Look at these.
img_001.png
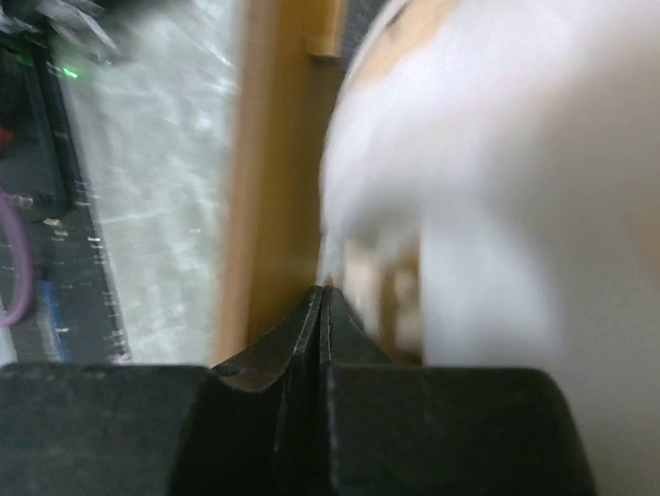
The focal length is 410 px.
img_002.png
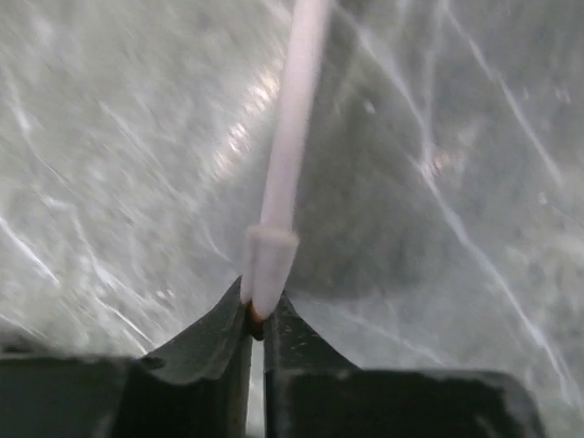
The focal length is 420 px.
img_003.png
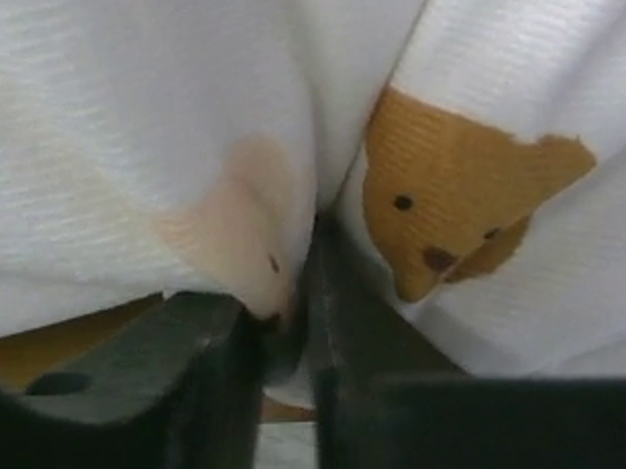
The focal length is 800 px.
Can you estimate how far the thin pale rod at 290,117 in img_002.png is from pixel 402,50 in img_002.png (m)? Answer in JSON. {"answer_m": 0.035}
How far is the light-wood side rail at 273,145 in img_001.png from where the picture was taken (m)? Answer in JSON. {"answer_m": 0.105}
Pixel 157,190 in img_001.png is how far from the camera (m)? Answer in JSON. {"answer_m": 0.245}
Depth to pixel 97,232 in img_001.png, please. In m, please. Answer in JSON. {"answer_m": 0.268}
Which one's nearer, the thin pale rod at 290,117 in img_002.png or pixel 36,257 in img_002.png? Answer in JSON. {"answer": "thin pale rod at 290,117 in img_002.png"}
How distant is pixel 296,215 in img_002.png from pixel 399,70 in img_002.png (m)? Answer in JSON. {"answer_m": 0.053}
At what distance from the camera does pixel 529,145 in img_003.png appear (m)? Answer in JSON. {"answer_m": 0.109}
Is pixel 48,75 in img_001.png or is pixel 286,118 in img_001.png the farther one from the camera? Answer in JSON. {"answer": "pixel 48,75 in img_001.png"}
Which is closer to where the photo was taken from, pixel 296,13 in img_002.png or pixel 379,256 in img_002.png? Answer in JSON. {"answer": "pixel 296,13 in img_002.png"}
